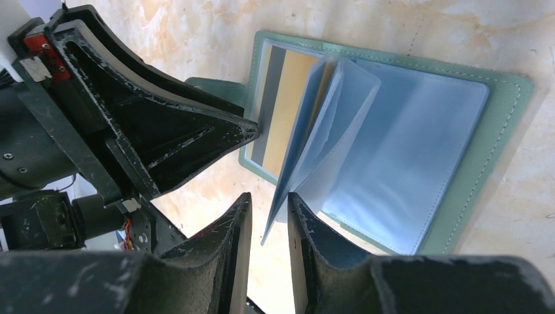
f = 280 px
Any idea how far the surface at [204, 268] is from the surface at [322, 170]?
about 106 mm
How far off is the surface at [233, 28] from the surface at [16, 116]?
about 149 mm
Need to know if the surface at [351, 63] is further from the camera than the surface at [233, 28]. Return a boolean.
false
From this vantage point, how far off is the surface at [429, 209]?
about 147 mm
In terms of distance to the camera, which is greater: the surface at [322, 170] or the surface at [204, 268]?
the surface at [322, 170]
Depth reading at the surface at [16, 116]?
about 132 mm
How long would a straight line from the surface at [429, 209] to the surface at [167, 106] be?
about 151 mm
